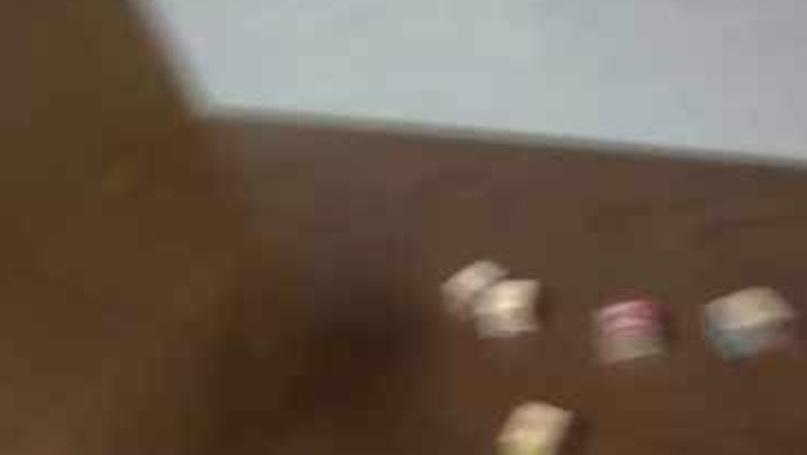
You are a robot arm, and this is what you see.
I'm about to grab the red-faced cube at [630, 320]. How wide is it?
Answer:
about 4.6 centimeters
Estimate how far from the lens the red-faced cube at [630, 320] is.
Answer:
about 50.1 centimeters
